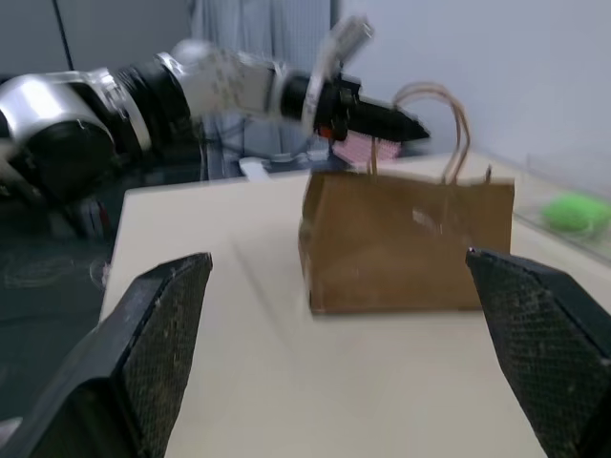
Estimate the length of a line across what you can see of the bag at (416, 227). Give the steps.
Actual span ≈ 21.2 cm
Edges: (300, 227), (511, 227)
Apparent span = 511 − 300 = 211 px
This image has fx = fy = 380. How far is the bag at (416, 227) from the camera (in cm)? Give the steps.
Distance from the camera = focal length × actual span / apparent span = 380 × 21.2 / 211 = 38.2 cm
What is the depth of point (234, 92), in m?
0.34
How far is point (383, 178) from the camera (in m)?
0.36
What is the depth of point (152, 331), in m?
0.07
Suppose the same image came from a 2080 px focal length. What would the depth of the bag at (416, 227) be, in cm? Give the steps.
Distance from the camera = focal length × actual span / apparent span = 2080 × 21.2 / 211 = 209.0 cm
